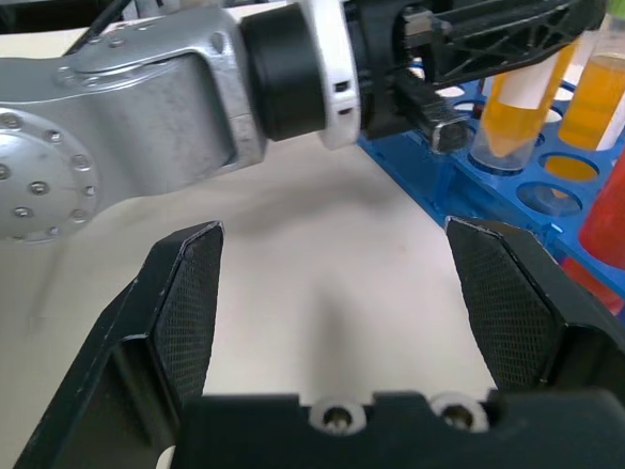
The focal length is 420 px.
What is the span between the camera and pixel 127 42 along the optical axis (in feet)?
0.417

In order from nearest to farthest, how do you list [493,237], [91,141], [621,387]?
1. [621,387]
2. [493,237]
3. [91,141]

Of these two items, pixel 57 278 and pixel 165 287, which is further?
pixel 57 278

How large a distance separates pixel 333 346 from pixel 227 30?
12.7 centimetres

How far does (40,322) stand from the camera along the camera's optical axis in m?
0.188

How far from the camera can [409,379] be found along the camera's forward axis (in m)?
0.169

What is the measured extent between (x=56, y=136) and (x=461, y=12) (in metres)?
0.133

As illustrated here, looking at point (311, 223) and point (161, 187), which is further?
point (311, 223)

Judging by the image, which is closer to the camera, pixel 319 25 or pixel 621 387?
pixel 621 387

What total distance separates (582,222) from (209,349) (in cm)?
15.1

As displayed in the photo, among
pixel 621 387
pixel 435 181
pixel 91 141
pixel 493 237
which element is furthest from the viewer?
pixel 435 181

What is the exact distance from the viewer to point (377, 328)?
7.40 inches

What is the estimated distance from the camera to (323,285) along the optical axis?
0.206 m

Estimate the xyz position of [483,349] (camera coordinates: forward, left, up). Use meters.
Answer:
(0.087, -0.035, -0.024)

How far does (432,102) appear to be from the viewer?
0.439ft

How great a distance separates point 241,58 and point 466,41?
0.073 meters

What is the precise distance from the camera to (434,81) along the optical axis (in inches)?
5.75

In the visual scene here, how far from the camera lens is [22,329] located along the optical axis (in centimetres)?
18.5

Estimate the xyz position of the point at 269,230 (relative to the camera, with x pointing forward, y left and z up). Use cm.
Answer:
(23.5, 2.4, 0.2)

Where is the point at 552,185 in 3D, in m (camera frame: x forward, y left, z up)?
(0.197, -0.111, 0.023)

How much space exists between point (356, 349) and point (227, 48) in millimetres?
126

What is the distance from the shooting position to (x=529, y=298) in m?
0.069

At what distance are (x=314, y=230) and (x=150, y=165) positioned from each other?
11.6cm
